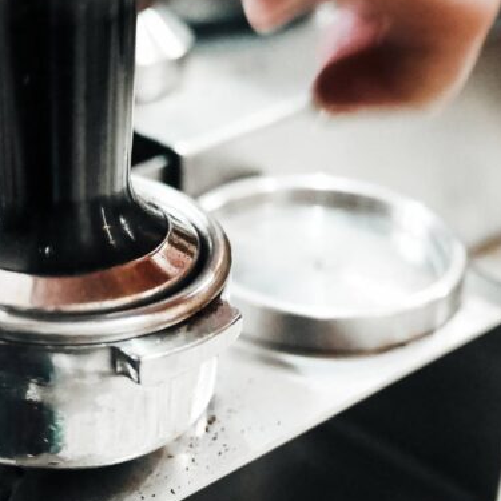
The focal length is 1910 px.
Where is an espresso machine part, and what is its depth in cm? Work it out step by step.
Location: (336, 263)
Endpoints: (205, 206), (461, 293)
Span in pixels = √((461 − 205)² + (293 − 206)²) = 270 px
Real span ≈ 6.7 cm
Distance from the camera = focal length × real span / span in pixels = 1910 × 6.7 / 270 = 47.4 cm
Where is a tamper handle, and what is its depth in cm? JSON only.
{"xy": [47, 92], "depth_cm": 35.4}
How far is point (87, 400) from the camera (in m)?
0.367
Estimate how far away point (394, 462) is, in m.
0.510
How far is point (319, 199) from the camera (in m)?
0.499
